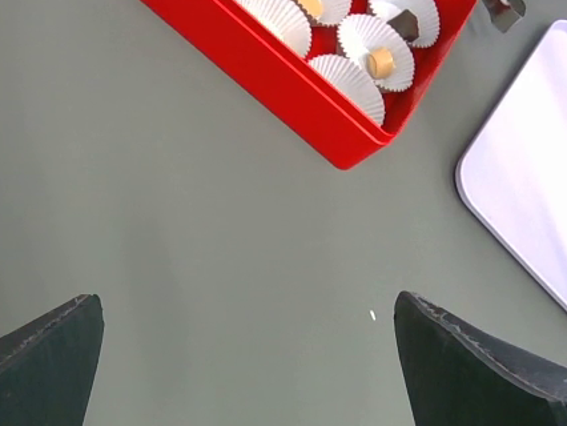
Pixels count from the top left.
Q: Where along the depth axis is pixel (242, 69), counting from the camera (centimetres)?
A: 40.5cm
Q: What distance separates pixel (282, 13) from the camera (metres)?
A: 0.431m
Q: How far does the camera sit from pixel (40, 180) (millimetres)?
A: 333mm
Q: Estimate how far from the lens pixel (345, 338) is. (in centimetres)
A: 40.0cm
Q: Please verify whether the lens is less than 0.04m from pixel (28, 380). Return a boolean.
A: False
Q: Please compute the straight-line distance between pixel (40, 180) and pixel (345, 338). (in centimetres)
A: 24.8cm
